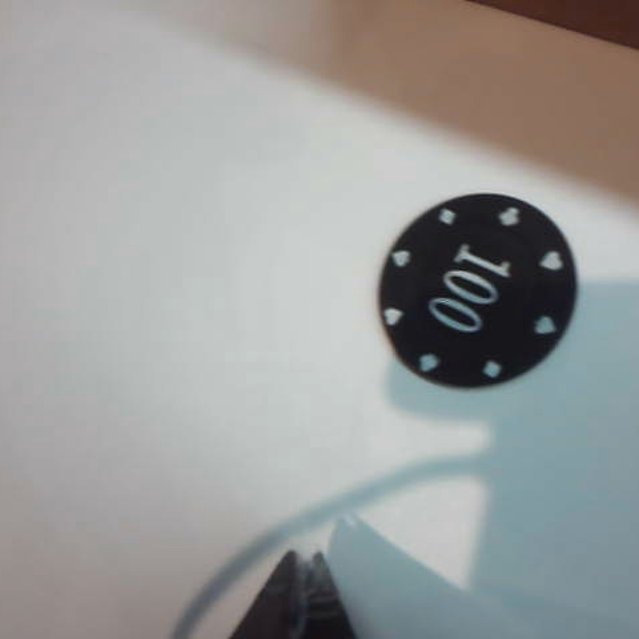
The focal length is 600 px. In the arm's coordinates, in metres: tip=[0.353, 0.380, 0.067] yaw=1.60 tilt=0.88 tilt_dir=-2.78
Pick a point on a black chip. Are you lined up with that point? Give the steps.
Black chip: pixel (478, 286)
Going straight down, the gripper lands at: (359, 541)
Offset right in the picture ≈ 0.024 m
Offset up in the picture ≈ 0.048 m
Picture right, in the arm's axes = (cos(yaw), sin(yaw)) = (cos(1.60), sin(1.60)) = (-0.029, 1.000)
Picture up, in the arm's axes = (-sin(yaw), cos(yaw)) = (-1.000, -0.029)
Move = offset right * picture right + offset up * picture up = 0.024 * (-0.029, 1.000) + 0.048 * (-1.000, -0.029) = (-0.049, 0.023) m
Target = tip + move = (0.353, 0.380) + (-0.049, 0.023) = (0.304, 0.403) m
Length of the move = sqrt((-0.049)^2 + 0.023^2) = 0.054 m
Lined up (within 0.02 m)? 0.054 >= 0.02, so no
